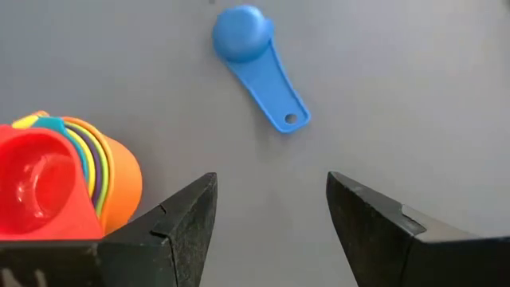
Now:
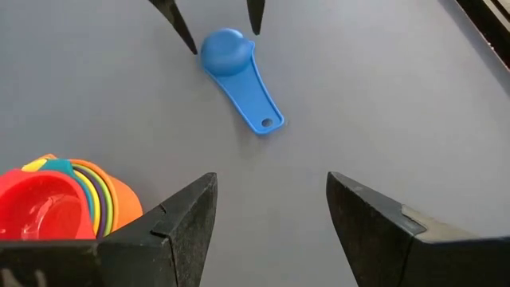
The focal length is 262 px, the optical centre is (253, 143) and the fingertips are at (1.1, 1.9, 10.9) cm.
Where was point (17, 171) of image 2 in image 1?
[8, 128]
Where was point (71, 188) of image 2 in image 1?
[64, 147]
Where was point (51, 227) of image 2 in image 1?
[46, 187]
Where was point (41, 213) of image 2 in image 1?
[35, 171]
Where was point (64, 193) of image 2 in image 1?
[57, 152]
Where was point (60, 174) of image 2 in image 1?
[53, 133]
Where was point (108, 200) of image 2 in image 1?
[103, 161]
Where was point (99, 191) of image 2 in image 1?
[93, 151]
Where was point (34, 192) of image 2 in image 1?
[27, 150]
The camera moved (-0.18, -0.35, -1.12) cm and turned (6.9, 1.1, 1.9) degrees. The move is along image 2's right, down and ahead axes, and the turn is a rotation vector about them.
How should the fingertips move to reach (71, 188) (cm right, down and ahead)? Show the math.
In image 1: (64, 147)
Lens distortion: small
With the camera's turn undone = (64, 147) rotated by (-6.9, -1.1, -1.9) degrees = (55, 186)
Parallax in x = 55 - 71 = -16 px
Pixels from centre = 55 - 253 = -198 px
Depth = (focal length × move right - pixels from centre × move ahead) / parallax = (262 × (-0.18) - (-198) × (-1.12)) / (-16) = (-47.16 - 221.76) / (-16) = -268.92 / (-16) = 16.8 cm
Right of the camera = (x - centre x) × depth / focal length = (71 - 253) × 16.8 / 262 = -11.7 cm
Down from the camera = (y - centre y) × depth / focal length = (188 - 143) × 16.8 / 262 = 2.9 cm
From the fingertips = (right, down, depth) - fingertips = (-11.7, 2.9, 16.8) - (1.1, 1.9, 10.9) = (-12.8, 1.0, 5.9) cm
Between the fingers? no
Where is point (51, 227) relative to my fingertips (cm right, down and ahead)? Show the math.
In image 1: (46, 187)
Lens distortion: small
With the camera's turn undone = (46, 187) rotated by (-6.9, -1.1, -1.9) degrees = (33, 229)
Parallax in x = 33 - 51 = -18 px
Pixels from centre = 33 - 253 = -220 px
Depth = (focal length × move right - pixels from centre × move ahead) / parallax = (262 × (-0.18) - (-220) × (-1.12)) / (-18) = (-47.16 - 246.4) / (-18) = -293.56 / (-18) = 16.3 cm
Right of the camera ≈ -12.7 cm
Down from the camera ≈ 5.3 cm
From the fingertips = (right, down, depth) - fingertips = (-12.7, 5.3, 16.3) - (1.1, 1.9, 10.9) = (-13.8, 3.4, 5.4) cm
Between the fingers? no
